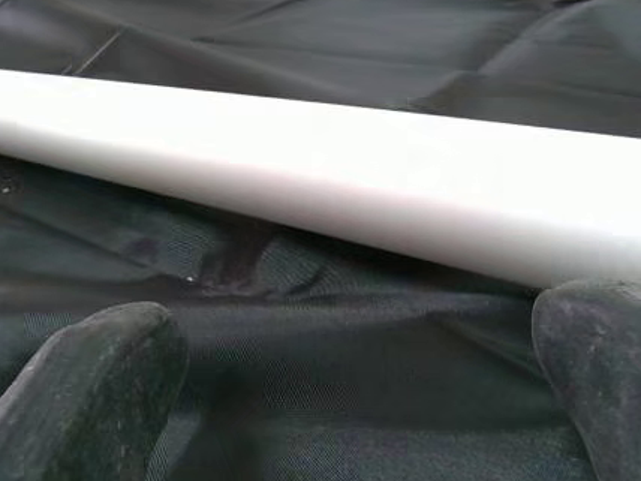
Of the two, the surface at (376, 312) and the surface at (150, 185), which is closest to the camera?
Answer: the surface at (376, 312)
What distance separates the surface at (125, 250) from the surface at (150, 185) in m?
Answer: 0.021 m
As seen in the photo, which lies farther from the camera: the surface at (250, 444) or the surface at (414, 173)?
Answer: the surface at (414, 173)
From the camera, how far is the surface at (69, 352) in m?
Answer: 0.074 m
